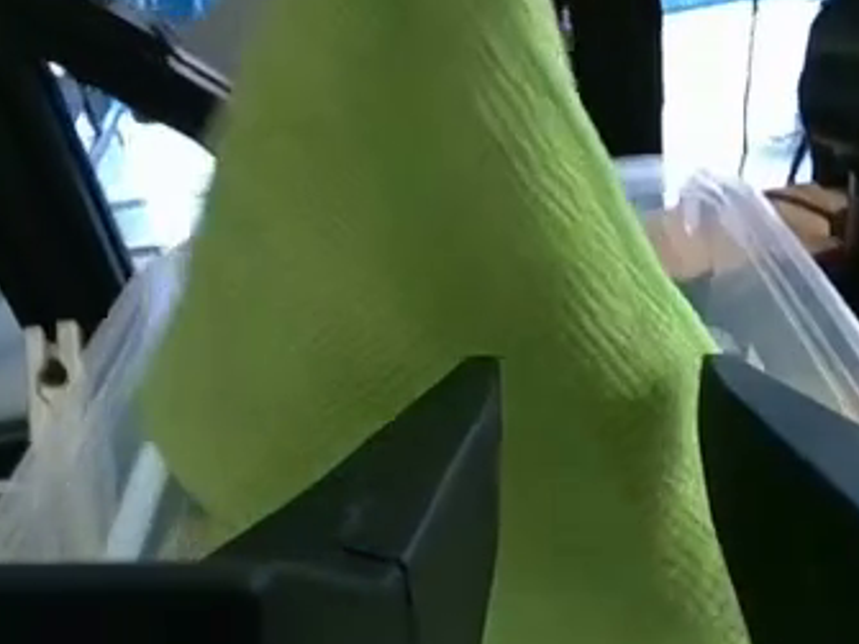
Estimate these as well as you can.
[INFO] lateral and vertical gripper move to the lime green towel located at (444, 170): 23 mm to the left, 25 mm up.
